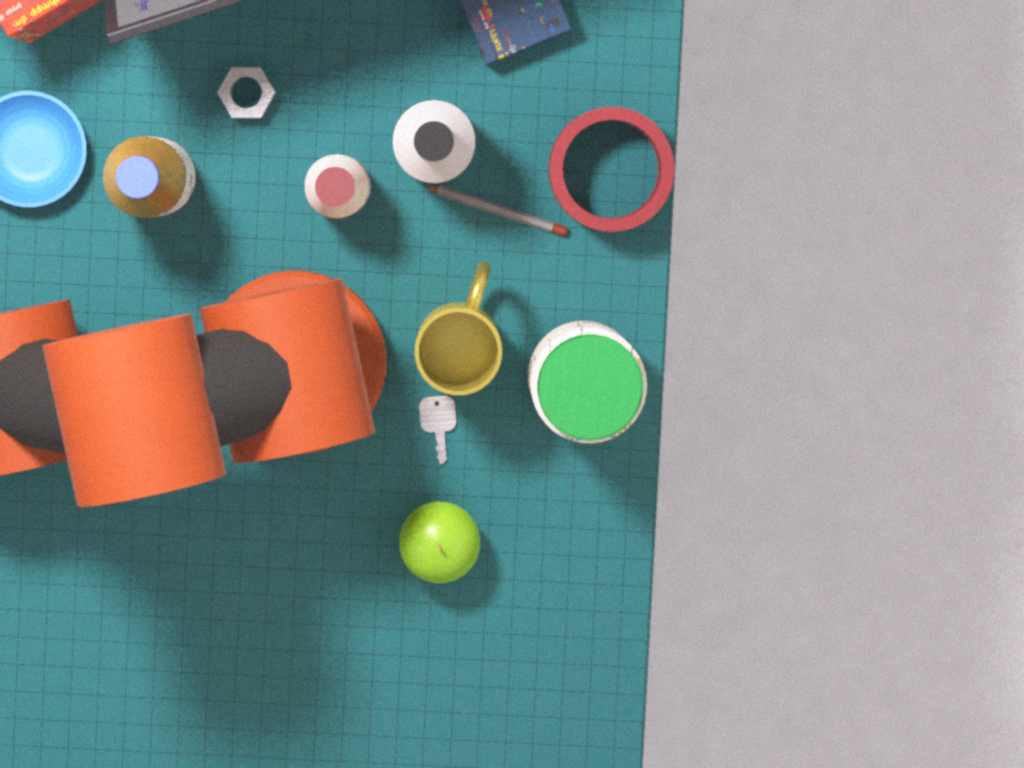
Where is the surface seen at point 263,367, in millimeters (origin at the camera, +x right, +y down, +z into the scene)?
(-179, -12, 2469)

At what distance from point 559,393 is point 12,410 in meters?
0.40

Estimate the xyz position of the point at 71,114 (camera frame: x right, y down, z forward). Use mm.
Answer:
(-339, -207, 2629)

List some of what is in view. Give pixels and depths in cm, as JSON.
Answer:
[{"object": "bottle", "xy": [434, 141], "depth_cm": 252.0}, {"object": "bowl", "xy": [38, 149], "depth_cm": 265.2}]

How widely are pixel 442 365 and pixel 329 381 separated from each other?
0.19 metres

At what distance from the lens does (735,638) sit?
3.42 metres

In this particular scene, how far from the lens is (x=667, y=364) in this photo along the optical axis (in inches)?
133.98

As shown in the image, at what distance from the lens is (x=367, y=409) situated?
8.309 feet

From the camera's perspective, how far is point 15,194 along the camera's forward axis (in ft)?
8.67

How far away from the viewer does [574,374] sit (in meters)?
2.53

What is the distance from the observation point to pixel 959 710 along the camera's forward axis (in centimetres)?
342.9

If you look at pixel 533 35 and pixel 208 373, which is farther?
pixel 533 35

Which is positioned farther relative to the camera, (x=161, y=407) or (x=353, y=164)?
(x=353, y=164)

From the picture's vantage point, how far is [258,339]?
248.3cm

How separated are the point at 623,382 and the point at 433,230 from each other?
23.2 cm

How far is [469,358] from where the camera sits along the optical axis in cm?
266.7

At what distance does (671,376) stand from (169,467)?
1093mm

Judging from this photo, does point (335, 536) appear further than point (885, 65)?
No
